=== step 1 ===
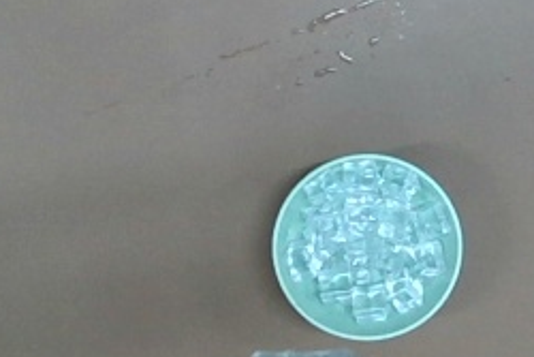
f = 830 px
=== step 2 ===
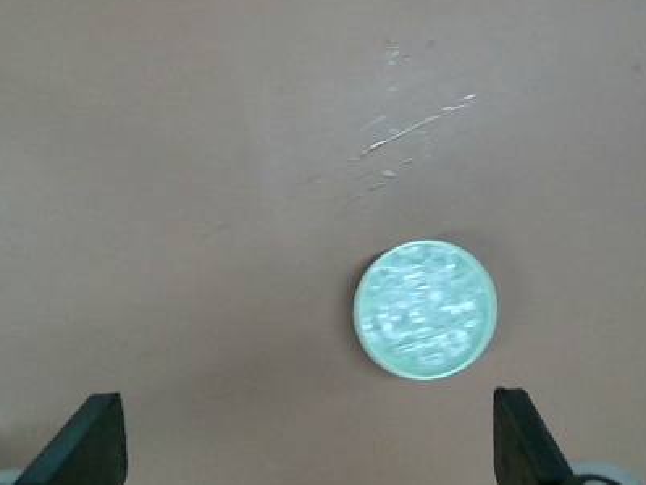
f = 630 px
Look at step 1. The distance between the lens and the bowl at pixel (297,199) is 23 inches.
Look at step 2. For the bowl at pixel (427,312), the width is 6 inches.
